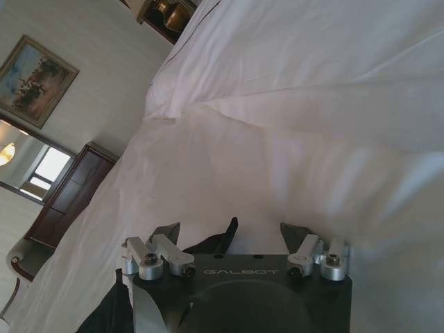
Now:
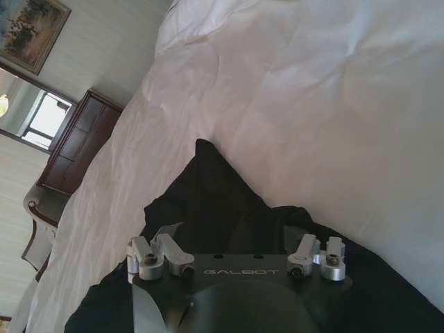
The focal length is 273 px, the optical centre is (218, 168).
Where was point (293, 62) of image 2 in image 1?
[202, 211]
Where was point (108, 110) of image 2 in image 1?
[104, 164]
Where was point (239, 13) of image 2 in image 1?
[191, 111]
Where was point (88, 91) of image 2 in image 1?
[86, 145]
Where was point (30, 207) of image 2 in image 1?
[13, 263]
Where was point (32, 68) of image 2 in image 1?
[36, 122]
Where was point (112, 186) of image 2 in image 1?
[64, 275]
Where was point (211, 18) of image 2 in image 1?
[173, 107]
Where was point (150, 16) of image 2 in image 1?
[153, 76]
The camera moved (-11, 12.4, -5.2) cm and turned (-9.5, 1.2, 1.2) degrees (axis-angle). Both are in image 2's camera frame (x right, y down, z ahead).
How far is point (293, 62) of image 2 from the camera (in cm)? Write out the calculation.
Match in image 1: (202, 211)
Lens distortion: small
Without the rotation = (202, 211) rotated by (9.5, -1.2, -1.2) degrees = (197, 166)
Disparity in y = 166 − 62 = 104 px
Pixels from centre = 166 − 168 = -2 px
Depth = (focal length × move down − pixels from centre × move ahead) / disparity = (273 × 12.4 − (-2) × (-5.2)) / 104 = (3385.2 − 10.4) / 104 = 3374.8 / 104 = 32.5 cm
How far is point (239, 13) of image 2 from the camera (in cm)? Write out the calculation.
Match in image 1: (191, 111)
Lens distortion: small
Without the rotation = (191, 111) rotated by (9.5, -1.2, -1.2) degrees = (182, 62)
Disparity in x = 182 − 239 = -57 px
Pixels from centre = 182 − 218 = -36 px
Depth = (focal length × move right − pixels from centre × move ahead) / disparity = (273 × (-11) − (-36) × (-5.2)) / (-57) = (-3003 − 187.2) / (-57) = -3190.2 / (-57) = 56.0 cm
